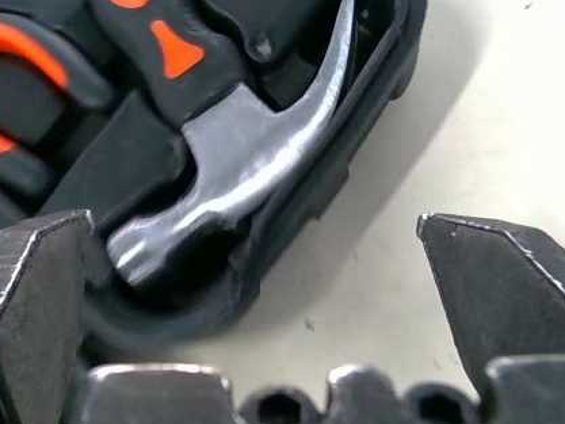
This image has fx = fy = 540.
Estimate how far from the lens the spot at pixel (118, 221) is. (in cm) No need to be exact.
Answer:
15 cm
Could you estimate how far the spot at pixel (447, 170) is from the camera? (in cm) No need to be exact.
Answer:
17 cm
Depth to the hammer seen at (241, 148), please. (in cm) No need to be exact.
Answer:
15 cm
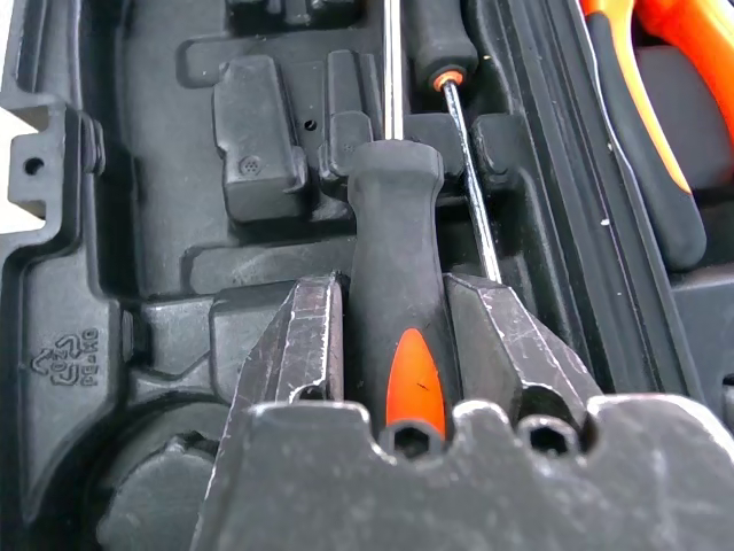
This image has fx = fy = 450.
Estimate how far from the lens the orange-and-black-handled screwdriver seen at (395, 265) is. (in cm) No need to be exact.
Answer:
9 cm
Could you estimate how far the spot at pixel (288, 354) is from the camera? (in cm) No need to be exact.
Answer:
7 cm
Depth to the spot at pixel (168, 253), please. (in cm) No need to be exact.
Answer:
13 cm
